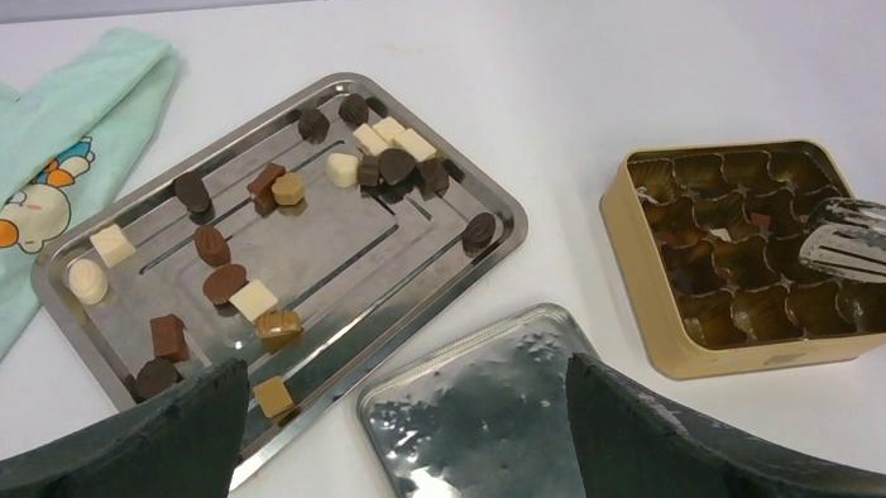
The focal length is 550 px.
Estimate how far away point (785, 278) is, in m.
0.401
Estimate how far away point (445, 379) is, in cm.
41.0
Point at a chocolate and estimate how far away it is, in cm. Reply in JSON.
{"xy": [394, 159], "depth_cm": 48.0}
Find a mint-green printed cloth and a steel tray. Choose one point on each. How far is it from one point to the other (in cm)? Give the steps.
Mint-green printed cloth: pixel (12, 162), depth ≈ 43.8 cm
Steel tray: pixel (362, 263), depth ≈ 45.4 cm
Offset in the image plane ≈ 29.5 cm
Depth offset = 45.4 − 43.8 = 1.6 cm
Straight-line distance = √(offset in the image plane² + depth offset²) = √(29.5² + 1.6²) = 29.5 cm
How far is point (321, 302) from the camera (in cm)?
43.6
